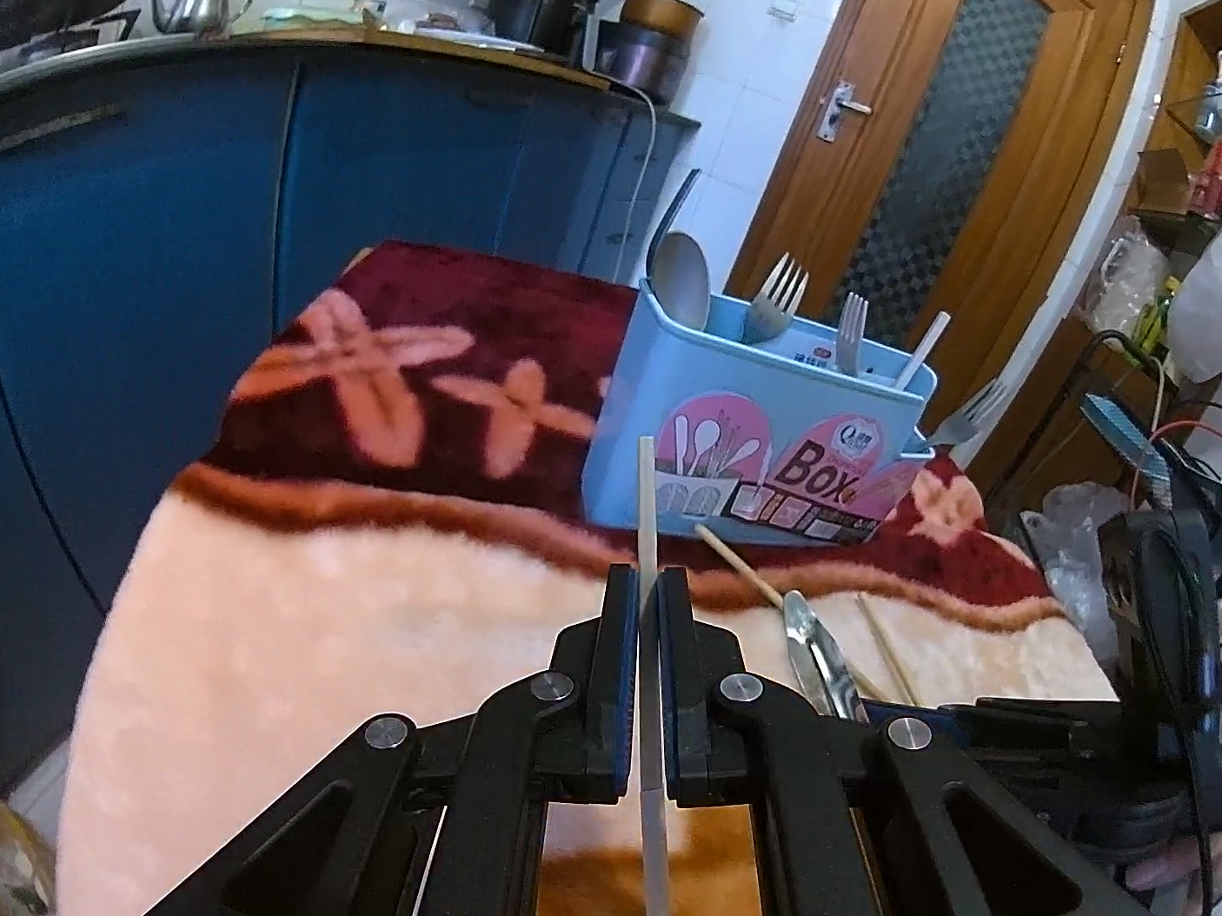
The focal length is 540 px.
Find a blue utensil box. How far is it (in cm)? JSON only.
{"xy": [773, 448], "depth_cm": 24.3}
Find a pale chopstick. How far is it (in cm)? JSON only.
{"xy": [748, 574], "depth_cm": 25.0}
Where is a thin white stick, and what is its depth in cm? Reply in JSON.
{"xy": [941, 322], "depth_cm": 29.8}
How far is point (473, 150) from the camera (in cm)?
71.3
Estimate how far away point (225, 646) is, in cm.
13.4
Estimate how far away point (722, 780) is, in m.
0.065
